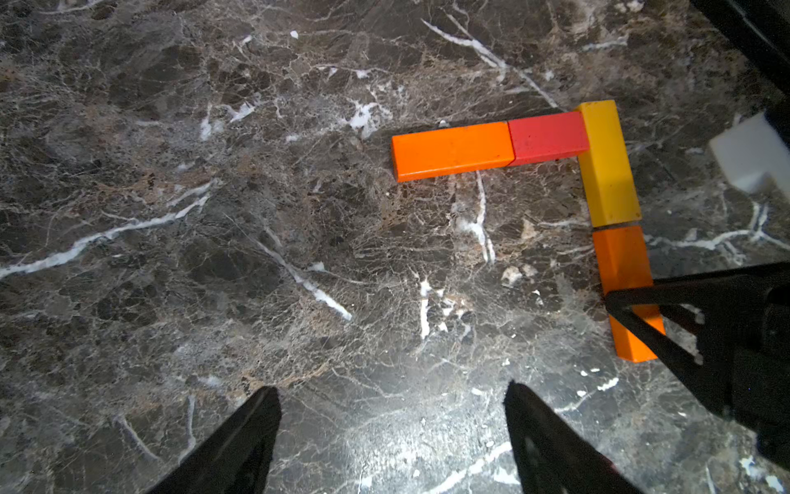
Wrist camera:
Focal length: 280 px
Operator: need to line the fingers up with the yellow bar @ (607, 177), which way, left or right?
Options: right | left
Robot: right
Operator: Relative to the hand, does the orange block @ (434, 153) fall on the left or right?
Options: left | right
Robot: right
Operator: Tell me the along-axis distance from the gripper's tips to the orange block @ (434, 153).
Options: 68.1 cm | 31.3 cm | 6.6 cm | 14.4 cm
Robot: 14.4 cm
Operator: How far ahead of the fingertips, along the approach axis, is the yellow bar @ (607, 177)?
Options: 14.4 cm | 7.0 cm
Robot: 14.4 cm
